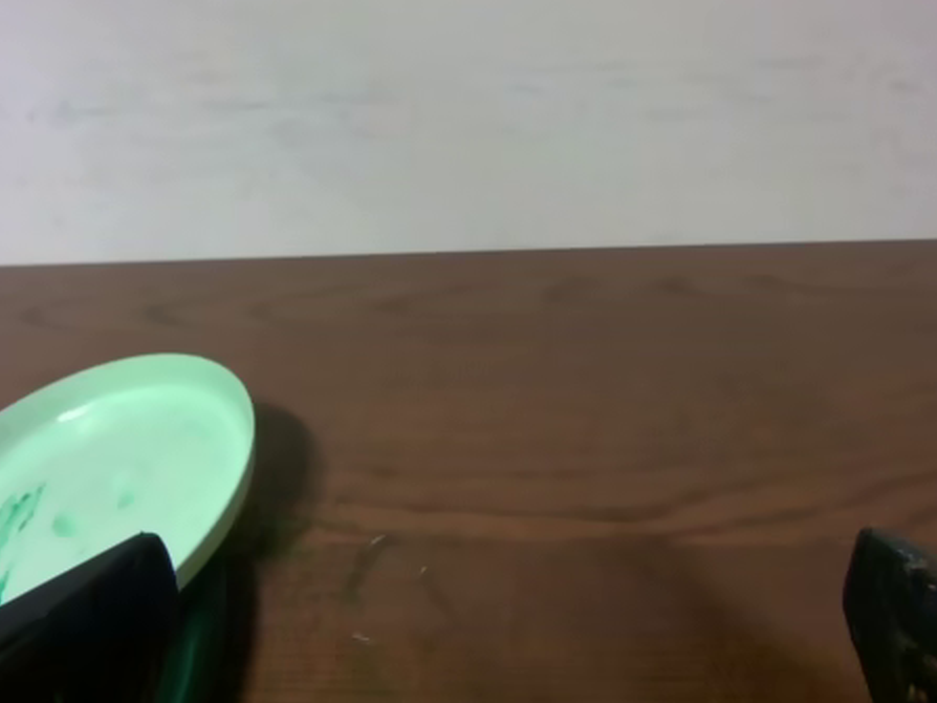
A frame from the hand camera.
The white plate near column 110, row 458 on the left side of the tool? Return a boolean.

true

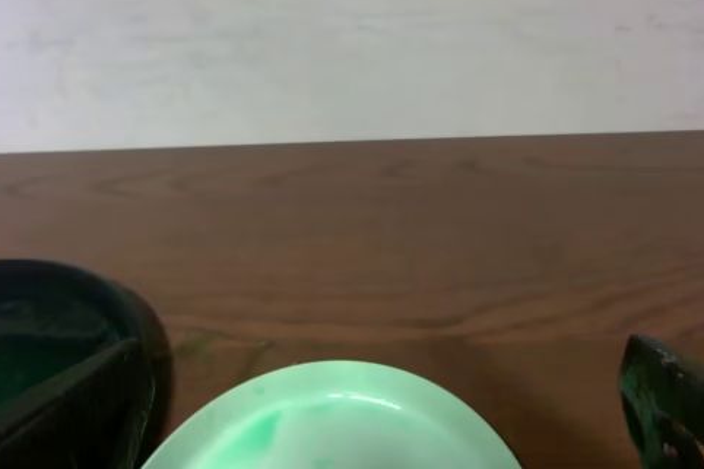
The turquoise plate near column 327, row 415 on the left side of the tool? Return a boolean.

true

